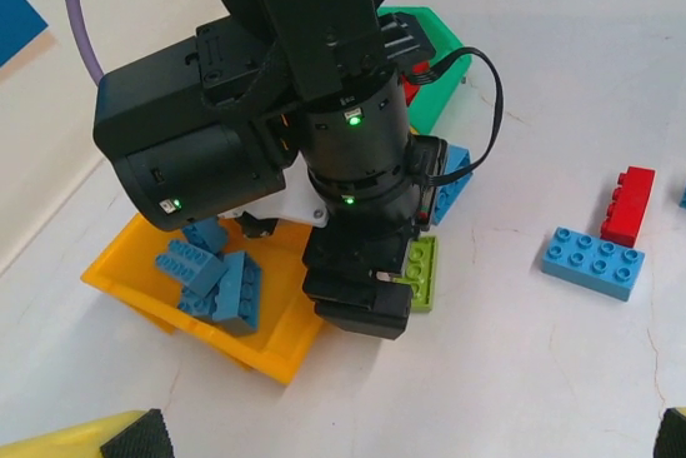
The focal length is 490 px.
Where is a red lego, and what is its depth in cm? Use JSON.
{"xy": [629, 202], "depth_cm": 35.1}
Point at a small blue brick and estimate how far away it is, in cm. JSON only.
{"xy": [193, 265], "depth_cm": 39.2}
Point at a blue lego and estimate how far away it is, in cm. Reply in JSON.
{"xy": [595, 264], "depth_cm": 34.1}
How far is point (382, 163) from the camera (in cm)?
23.6
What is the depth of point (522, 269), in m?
0.376
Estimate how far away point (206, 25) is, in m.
0.210
